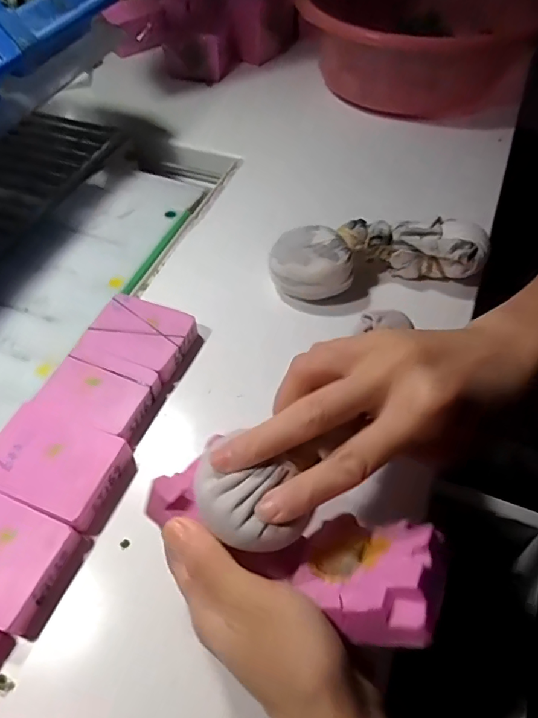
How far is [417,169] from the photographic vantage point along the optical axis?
1.989ft

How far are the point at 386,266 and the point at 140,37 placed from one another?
484 millimetres

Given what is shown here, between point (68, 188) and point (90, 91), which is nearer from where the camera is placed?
point (68, 188)

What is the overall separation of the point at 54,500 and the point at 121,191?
31.4 cm

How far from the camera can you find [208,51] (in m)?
0.583

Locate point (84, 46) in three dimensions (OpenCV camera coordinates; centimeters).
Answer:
(-16.2, -27.2, 43.7)

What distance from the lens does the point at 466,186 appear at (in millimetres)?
600

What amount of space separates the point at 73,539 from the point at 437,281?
32.9 centimetres

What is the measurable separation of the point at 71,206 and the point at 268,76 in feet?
1.047

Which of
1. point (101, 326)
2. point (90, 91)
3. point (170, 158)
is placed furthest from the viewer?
point (90, 91)

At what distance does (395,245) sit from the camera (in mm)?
381

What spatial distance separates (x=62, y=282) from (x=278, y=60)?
0.434 metres

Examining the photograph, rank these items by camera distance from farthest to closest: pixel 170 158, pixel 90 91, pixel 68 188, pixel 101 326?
pixel 90 91, pixel 170 158, pixel 68 188, pixel 101 326

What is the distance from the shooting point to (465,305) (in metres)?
0.390

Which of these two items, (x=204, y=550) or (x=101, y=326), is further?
(x=101, y=326)

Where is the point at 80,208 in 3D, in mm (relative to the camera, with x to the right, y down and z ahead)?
(-175, -138, 452)

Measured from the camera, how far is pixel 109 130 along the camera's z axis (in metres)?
0.550

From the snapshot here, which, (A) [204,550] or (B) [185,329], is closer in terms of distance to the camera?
(A) [204,550]

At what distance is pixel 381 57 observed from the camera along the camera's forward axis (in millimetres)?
481

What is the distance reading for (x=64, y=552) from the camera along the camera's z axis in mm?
259

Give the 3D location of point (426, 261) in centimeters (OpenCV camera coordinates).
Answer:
(12.3, -7.5, 38.4)

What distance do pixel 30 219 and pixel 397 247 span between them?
32.9 cm

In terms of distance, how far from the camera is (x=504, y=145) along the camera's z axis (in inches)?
20.74
